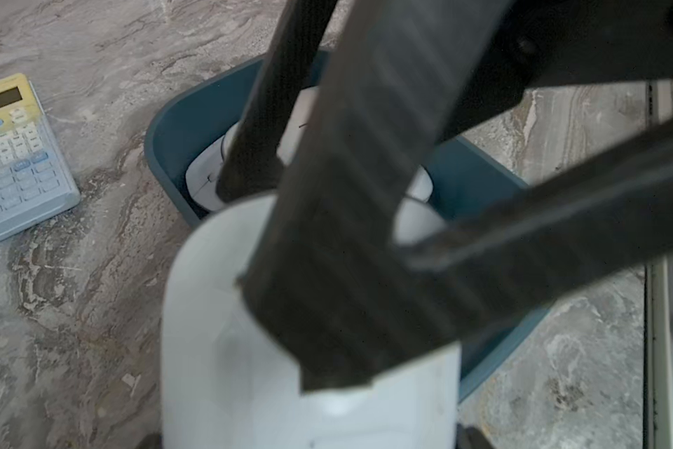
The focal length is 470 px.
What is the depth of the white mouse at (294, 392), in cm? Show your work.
True size ~ 4.9 cm
Edge pixels: (160, 392), (457, 392)
Size in pixels = 457 - 160 = 297 px
Distance = focal length * true size / size in pixels = 470 * 4.9 / 297 = 7.8 cm
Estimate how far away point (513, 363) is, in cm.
27.6
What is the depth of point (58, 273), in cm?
31.1
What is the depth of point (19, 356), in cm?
27.6
